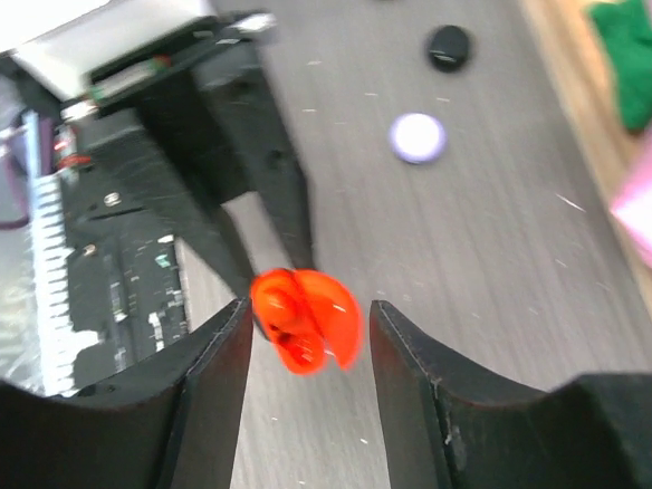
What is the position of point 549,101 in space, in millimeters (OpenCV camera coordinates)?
(226, -145, 447)

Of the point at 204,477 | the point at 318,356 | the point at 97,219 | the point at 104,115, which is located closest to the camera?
the point at 204,477

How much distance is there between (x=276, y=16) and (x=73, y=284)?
343 mm

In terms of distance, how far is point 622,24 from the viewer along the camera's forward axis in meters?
0.44

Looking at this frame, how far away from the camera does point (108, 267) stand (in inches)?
15.64

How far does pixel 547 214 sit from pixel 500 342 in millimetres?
130

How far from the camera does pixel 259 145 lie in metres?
0.17

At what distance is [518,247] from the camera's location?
1.337 ft

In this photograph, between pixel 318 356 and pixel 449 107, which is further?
pixel 449 107

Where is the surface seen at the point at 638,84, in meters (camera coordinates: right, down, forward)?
(0.275, -0.141, 0.392)

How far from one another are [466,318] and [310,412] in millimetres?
159

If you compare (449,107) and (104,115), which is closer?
(104,115)

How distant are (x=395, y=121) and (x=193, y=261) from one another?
24.0 cm

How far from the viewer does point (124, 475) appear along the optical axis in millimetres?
56

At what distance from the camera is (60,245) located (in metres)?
0.40

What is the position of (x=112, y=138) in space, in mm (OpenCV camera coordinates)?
(-71, -35, 144)

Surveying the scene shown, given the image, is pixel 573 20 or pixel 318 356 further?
pixel 573 20

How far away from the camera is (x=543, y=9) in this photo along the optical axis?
1.477 ft

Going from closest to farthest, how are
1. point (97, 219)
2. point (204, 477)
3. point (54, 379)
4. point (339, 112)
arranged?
point (204, 477), point (54, 379), point (97, 219), point (339, 112)

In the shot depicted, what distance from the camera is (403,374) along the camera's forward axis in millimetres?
91

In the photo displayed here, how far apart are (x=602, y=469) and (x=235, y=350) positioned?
0.313 ft

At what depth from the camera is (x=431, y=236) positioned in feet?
1.34

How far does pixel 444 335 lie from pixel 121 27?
0.34m
